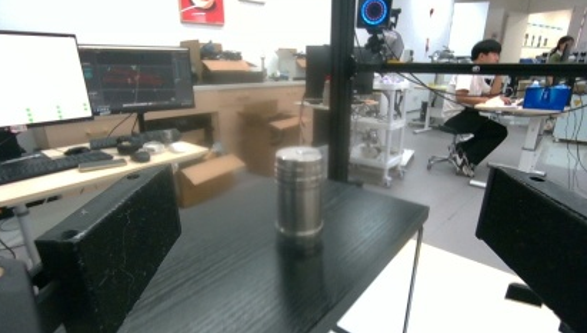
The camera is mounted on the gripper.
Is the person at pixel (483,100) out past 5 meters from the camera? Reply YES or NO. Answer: NO.
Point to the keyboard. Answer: (34,166)
